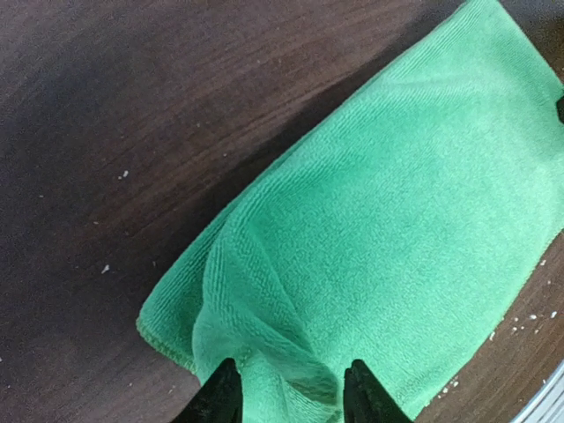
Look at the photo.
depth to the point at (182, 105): 12.9 centimetres
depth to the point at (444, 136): 13.1 centimetres
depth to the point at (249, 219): 11.3 centimetres
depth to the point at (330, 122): 11.7 centimetres
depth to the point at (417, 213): 13.0 centimetres
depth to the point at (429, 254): 13.2 centimetres
